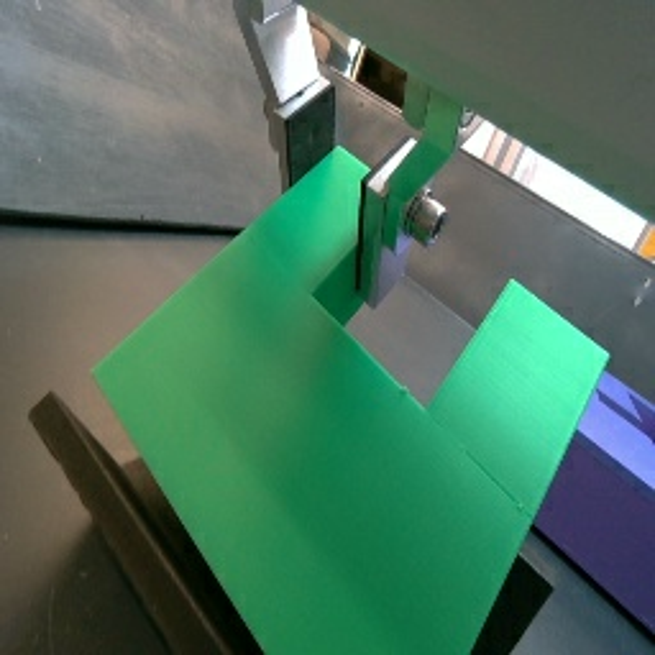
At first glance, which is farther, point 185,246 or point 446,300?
point 446,300

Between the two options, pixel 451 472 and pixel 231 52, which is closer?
pixel 451 472

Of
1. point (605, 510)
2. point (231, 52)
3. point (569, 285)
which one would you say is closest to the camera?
point (605, 510)

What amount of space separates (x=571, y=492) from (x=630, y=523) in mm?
27

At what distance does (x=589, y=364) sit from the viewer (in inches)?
4.24

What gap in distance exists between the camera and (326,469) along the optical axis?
94mm

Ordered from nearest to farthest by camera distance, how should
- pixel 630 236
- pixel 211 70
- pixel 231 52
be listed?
pixel 211 70 < pixel 231 52 < pixel 630 236

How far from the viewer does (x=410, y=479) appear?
0.092m

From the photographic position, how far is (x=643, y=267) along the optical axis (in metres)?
0.450

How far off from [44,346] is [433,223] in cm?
15.7

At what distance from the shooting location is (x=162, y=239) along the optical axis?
28.8 centimetres

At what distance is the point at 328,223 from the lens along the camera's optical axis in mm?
130

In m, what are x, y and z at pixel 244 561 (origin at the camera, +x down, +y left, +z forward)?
(0.038, 0.016, 0.085)

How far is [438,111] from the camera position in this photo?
10.2cm

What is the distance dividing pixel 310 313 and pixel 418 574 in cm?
5.7

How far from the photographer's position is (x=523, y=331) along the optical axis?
11.2 centimetres

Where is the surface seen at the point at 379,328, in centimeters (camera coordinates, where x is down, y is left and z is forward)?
(0.1, -5.4, 36.0)

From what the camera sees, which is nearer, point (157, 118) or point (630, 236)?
point (157, 118)

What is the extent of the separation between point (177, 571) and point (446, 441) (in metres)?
0.065

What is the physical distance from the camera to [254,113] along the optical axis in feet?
1.362

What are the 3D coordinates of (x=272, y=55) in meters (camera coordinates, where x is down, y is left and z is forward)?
(-0.062, 0.015, 0.121)

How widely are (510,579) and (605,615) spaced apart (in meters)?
0.137

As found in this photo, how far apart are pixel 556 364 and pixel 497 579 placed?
0.048 meters
